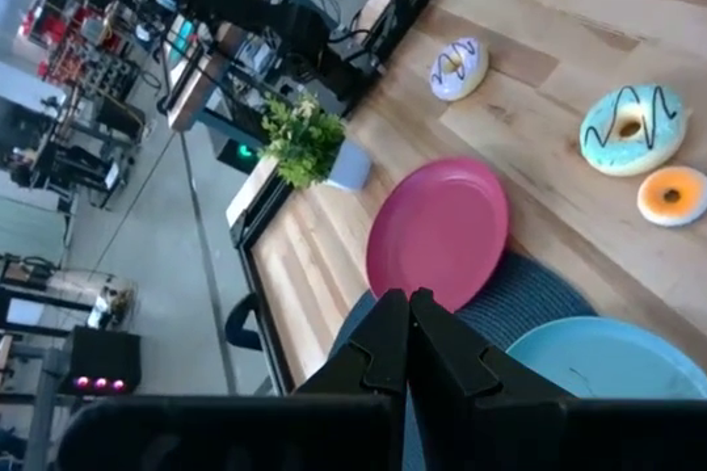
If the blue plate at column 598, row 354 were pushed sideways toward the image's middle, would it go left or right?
Left
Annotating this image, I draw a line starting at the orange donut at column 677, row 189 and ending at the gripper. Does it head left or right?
Left
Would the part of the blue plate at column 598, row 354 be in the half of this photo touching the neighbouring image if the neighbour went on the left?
No
